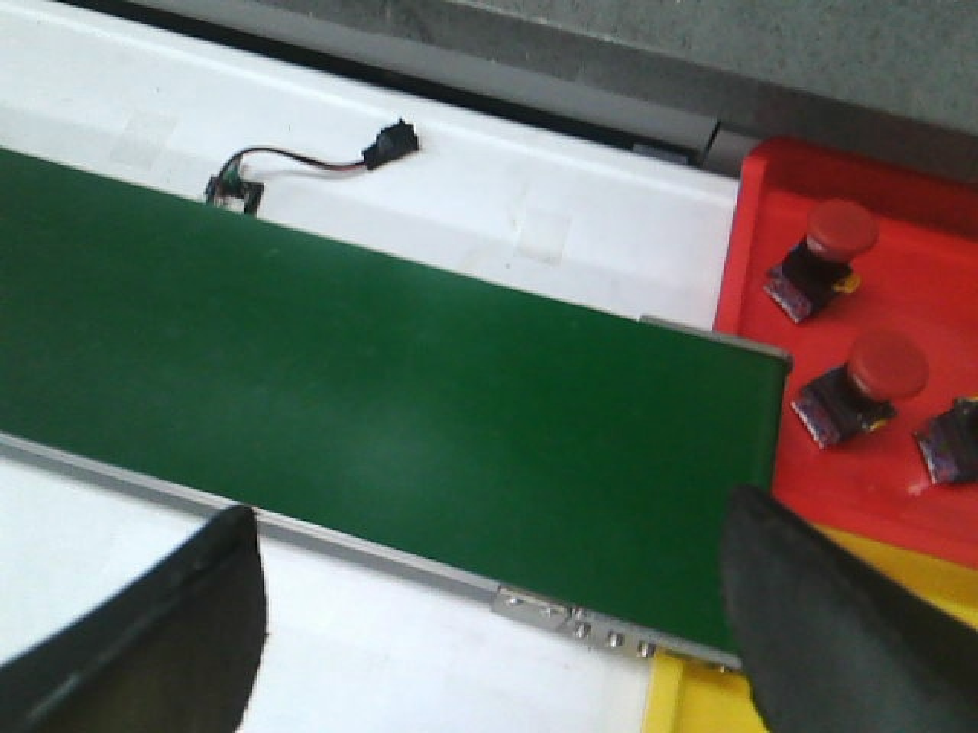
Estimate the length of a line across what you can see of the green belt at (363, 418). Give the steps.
Actual size ≈ 14.1 cm
Opposite edges: (335, 529), (404, 261)
Size in the image = sqrt((404 - 335)^2 + (529 - 261)^2) = 277 px
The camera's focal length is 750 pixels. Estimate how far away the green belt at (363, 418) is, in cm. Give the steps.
Depth = focal length * actual size / size in the image = 750 * 14.1 / 277 = 38.2 cm
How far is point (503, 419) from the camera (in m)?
0.359
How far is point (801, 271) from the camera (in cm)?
43.2
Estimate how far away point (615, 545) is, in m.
0.335
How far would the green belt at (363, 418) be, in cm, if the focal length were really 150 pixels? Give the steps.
Depth = focal length * actual size / size in the image = 150 * 14.1 / 277 = 7.6 cm
